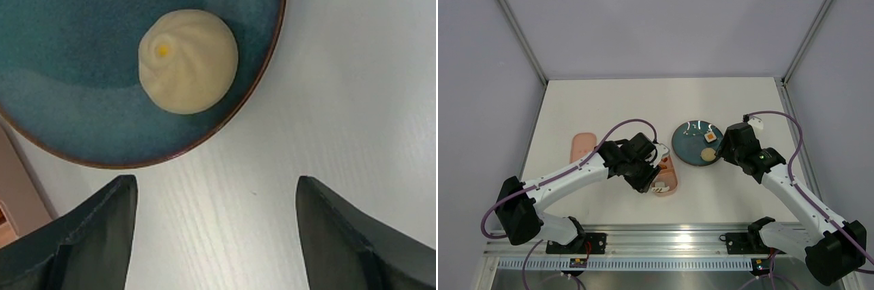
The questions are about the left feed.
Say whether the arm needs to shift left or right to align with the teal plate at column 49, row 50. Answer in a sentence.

To bring the tool in line with the teal plate at column 49, row 50, nudge it left.

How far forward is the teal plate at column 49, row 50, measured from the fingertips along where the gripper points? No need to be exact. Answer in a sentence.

Projected onto the approach axis, the distance from the fingertips to the teal plate at column 49, row 50 comes to 16 centimetres.

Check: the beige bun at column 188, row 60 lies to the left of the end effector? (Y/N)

Y

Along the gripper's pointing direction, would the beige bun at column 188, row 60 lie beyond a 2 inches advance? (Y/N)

Y

